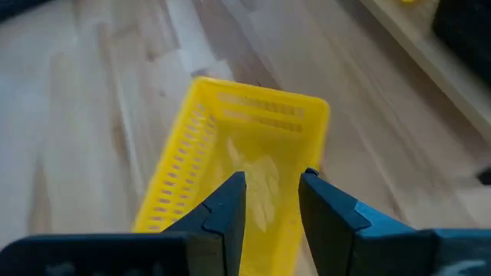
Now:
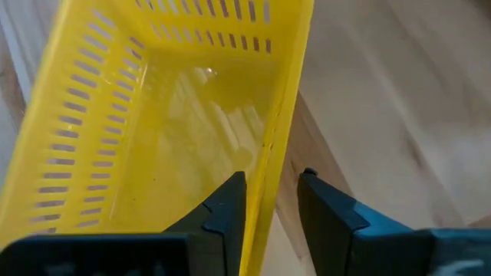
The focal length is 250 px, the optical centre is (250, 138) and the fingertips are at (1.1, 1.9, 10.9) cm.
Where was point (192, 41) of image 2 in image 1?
[247, 119]
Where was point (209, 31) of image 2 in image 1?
[260, 116]
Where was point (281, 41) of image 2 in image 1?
[308, 126]
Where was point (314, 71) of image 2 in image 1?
[330, 150]
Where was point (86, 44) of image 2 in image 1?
[190, 121]
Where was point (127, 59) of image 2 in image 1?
[207, 129]
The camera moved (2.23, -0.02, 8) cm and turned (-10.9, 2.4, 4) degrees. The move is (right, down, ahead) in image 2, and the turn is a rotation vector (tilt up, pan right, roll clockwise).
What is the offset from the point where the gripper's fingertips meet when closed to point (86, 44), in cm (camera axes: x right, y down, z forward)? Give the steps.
Same point in image 1: (190, 121)
Lens distortion: small
With the camera's turn undone = (190, 121) rotated by (10.9, -2.4, -4) degrees = (174, 76)
Disparity in x = 174 - 86 = 88 px
Pixels from centre = 174 - 250 = -76 px
Depth = (focal length · move right - pixels from centre · move ahead) / disparity = (250 · 2.23 - (-76) · 8) / 88 = (557.5 - (-608)) / 88 = 1165.5 / 88 = 13.2 cm
Right of the camera ≈ -8.8 cm
Down from the camera ≈ -5.1 cm
Offset = (right, down, depth) - fingertips = (-8.8, -5.1, 13.2) - (1.1, 1.9, 10.9) = (-9.9, -7.0, 2.3) cm
Between the fingers? no
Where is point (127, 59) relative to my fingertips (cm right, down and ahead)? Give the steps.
Same point in image 1: (207, 129)
Lens distortion: small
With the camera's turn undone = (207, 129) rotated by (10.9, -2.4, -4) degrees = (193, 84)
Disparity in x = 193 - 127 = 66 px
Pixels from centre = 193 - 250 = -57 px
Depth = (focal length · move right - pixels from centre · move ahead) / disparity = (250 · 2.23 - (-57) · 8) / 66 = (557.5 - (-456)) / 66 = 1013.5 / 66 = 15.4 cm
Right of the camera = (x - centre x) · depth / focal length = (127 - 250) · 15.4 / 250 = -7.6 cm
Down from the camera = (y - centre y) · depth / focal length = (59 - 138) · 15.4 / 250 = -4.9 cm
Offset = (right, down, depth) - fingertips = (-7.6, -4.9, 15.4) - (1.1, 1.9, 10.9) = (-8.7, -6.8, 4.5) cm
Between the fingers? no
